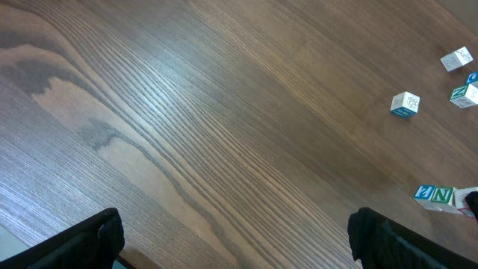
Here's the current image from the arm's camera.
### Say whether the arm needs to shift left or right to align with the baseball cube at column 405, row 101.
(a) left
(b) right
(b) right

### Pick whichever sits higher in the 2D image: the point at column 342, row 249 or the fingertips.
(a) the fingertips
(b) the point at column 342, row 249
(a) the fingertips

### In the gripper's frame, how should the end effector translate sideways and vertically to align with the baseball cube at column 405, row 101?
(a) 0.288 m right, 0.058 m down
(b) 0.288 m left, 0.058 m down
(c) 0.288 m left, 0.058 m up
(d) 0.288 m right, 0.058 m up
(a) 0.288 m right, 0.058 m down

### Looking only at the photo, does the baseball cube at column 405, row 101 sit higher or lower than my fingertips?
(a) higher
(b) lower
(a) higher

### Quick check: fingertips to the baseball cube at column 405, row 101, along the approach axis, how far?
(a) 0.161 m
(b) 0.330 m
(b) 0.330 m

